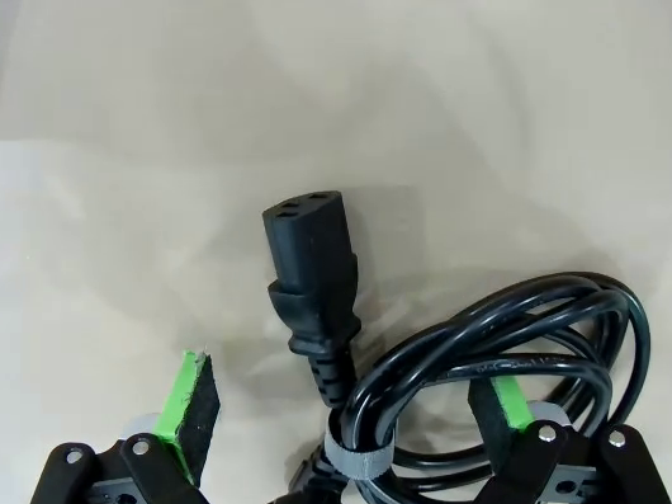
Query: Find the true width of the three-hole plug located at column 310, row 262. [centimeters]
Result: 2.3 centimeters
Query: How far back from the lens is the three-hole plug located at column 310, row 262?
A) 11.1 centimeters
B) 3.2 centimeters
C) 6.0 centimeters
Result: A
